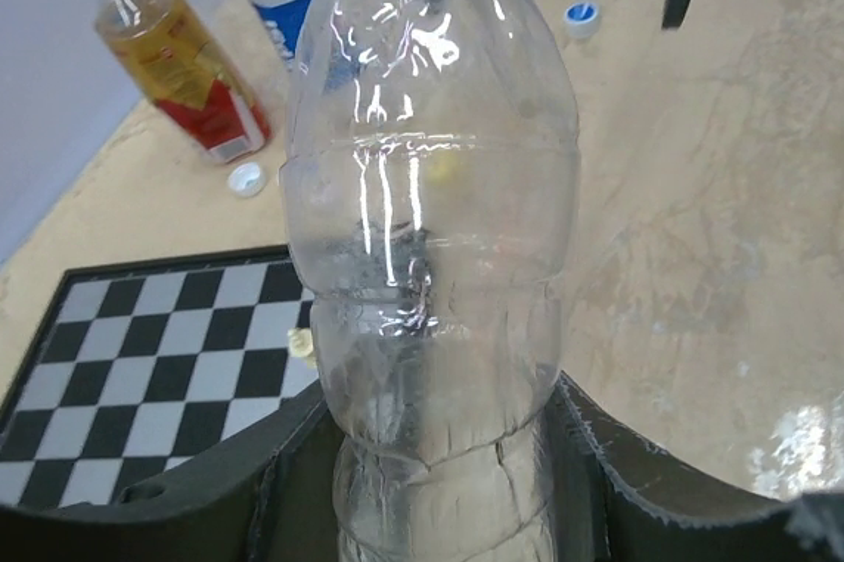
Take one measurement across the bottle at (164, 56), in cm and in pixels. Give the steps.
Physical size ≈ 6.9 cm
Endpoints: (134, 79), (203, 27)
Size in the image = √((203 - 134)² + (79 - 27)²) = 86 px
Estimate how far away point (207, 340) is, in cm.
40.4
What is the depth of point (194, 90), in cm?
46.6
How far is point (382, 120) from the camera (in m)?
0.089
